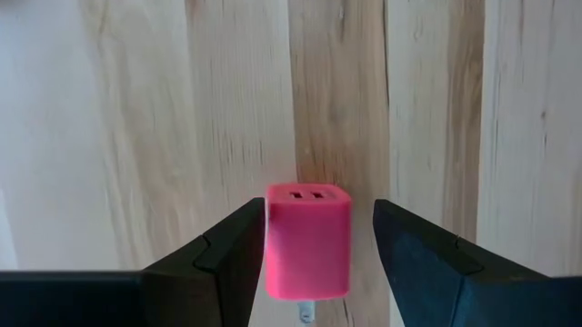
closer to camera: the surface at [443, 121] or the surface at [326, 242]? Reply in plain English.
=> Of the surface at [326, 242] and the surface at [443, 121], the one nearer the lens is the surface at [326, 242].
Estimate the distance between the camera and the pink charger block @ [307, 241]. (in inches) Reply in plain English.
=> From the viewpoint of this photo, the pink charger block @ [307, 241] is 4.2 inches away.
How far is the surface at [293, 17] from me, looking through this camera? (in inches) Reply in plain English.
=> The range from the camera to the surface at [293, 17] is 5.0 inches.
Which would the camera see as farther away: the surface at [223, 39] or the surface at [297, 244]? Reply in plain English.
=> Of the surface at [223, 39] and the surface at [297, 244], the one farther from the camera is the surface at [223, 39].
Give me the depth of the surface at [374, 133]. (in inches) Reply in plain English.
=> The distance from the camera to the surface at [374, 133] is 5.3 inches.
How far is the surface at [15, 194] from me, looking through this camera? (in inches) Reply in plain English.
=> Along the camera's viewing axis, the surface at [15, 194] is 5.2 inches out.
